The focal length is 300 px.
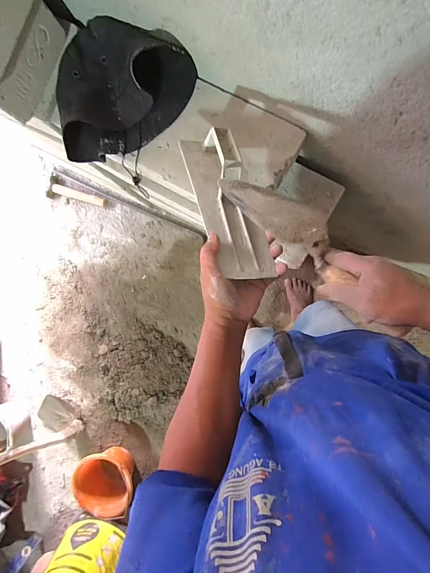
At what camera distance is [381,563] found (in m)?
0.165

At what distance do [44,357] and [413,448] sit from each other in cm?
161.1

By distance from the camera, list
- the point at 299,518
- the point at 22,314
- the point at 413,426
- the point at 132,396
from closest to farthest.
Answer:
1. the point at 299,518
2. the point at 413,426
3. the point at 132,396
4. the point at 22,314

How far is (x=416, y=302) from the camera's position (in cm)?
31.4

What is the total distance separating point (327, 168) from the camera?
2.158 ft

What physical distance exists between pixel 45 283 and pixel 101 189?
525 mm

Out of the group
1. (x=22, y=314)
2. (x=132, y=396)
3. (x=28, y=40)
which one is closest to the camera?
(x=28, y=40)

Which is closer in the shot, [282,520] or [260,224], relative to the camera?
[282,520]

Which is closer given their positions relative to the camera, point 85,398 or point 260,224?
point 260,224

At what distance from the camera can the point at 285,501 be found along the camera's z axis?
0.713 feet

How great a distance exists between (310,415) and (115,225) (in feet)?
4.084

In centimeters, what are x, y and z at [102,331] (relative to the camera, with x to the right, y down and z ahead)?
(-51.9, 20.8, 136.0)

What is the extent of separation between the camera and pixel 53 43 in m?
0.571

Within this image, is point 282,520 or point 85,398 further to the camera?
point 85,398

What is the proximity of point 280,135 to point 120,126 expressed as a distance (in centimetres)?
31.0

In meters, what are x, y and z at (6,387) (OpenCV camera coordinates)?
(-1.035, 0.500, 1.466)

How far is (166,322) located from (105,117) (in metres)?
0.893

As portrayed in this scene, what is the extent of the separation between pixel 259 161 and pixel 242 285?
0.284 meters

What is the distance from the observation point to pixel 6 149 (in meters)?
1.512

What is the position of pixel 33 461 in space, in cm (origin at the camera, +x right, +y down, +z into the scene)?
(-90.2, 87.0, 146.7)

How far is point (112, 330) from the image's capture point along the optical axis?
1.352 metres

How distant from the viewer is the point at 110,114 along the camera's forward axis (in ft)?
1.882

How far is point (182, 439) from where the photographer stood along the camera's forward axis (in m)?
0.350
